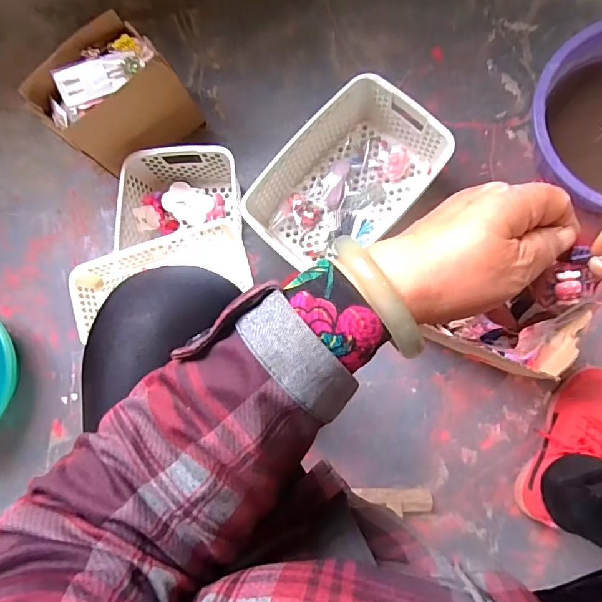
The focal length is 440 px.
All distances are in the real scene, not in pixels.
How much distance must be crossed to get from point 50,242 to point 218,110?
39.7cm

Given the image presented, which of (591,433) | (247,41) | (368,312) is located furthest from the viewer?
(247,41)

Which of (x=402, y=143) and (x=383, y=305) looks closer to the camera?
(x=383, y=305)

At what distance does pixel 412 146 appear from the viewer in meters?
0.736

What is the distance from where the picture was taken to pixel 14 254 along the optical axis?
33.09 inches

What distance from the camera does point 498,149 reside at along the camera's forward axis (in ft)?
2.474

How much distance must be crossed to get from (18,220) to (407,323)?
88.5 cm

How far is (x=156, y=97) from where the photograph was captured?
0.703 m

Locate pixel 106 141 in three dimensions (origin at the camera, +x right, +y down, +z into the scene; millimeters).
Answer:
(-313, -257, 719)

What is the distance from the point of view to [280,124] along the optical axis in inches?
32.41

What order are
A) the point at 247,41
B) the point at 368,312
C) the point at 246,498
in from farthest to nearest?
the point at 247,41, the point at 246,498, the point at 368,312

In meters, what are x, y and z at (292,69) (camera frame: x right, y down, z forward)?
(-0.016, -0.427, 0.825)

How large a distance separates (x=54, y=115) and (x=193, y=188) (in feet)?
0.772

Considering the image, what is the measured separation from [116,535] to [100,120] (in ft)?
2.123

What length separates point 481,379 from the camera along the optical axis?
70.6 cm

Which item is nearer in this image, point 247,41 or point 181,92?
point 181,92

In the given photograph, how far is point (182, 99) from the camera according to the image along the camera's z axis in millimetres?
731

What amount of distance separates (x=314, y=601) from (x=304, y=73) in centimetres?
83.0

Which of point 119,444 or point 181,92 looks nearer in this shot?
point 119,444

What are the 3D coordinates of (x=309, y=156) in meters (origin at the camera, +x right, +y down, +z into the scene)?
(0.014, -0.242, 0.745)

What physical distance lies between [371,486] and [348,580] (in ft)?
1.630

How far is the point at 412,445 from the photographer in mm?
701

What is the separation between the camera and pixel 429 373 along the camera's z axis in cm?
71.6
